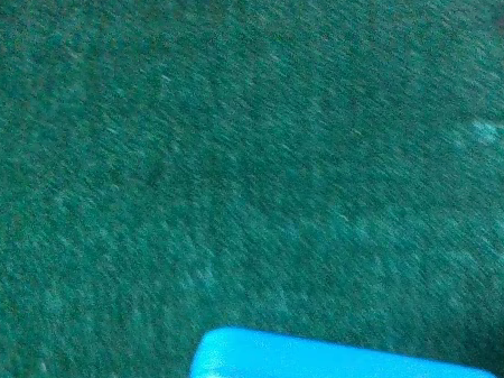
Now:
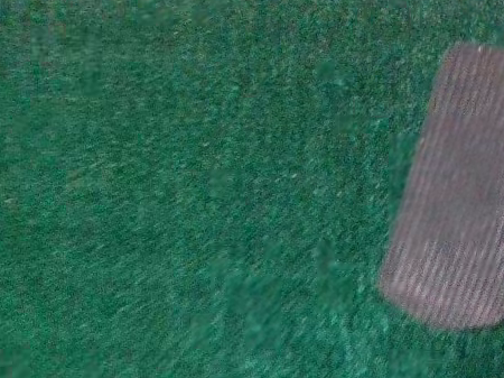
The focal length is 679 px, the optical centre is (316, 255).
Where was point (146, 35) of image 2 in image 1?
out of view
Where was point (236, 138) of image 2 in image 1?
out of view
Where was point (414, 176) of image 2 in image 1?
out of view
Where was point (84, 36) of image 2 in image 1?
out of view
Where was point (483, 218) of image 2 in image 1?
out of view
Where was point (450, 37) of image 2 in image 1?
out of view
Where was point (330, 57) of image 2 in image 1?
out of view
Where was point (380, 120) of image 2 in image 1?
out of view
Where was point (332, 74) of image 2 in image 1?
out of view
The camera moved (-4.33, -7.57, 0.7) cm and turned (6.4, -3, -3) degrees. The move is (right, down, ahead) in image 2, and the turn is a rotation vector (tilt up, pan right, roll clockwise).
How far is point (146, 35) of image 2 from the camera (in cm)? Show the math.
In image 1: out of view, so can't triangulate
Depth by eye ≈ 32.2 cm
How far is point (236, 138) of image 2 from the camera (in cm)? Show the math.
In image 1: out of view, so can't triangulate
Depth by eye ≈ 31.9 cm
